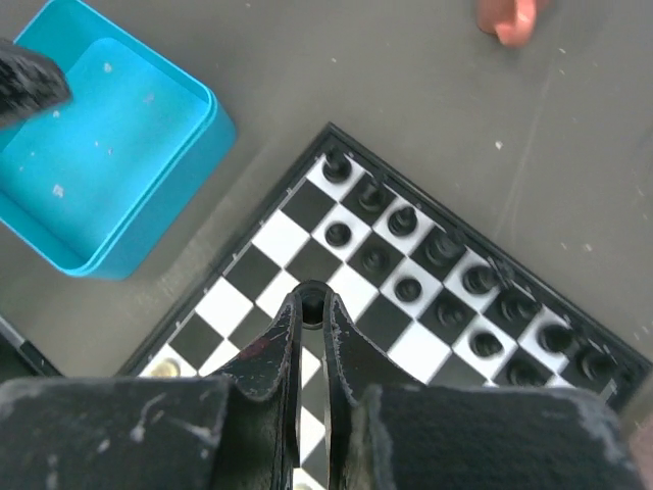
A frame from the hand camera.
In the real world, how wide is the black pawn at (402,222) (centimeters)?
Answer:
Maybe 2.3 cm.
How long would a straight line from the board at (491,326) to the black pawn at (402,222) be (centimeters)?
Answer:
It's about 10.6 cm.
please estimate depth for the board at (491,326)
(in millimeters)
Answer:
Around 307 mm.
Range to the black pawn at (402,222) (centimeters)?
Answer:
About 30.5 cm.
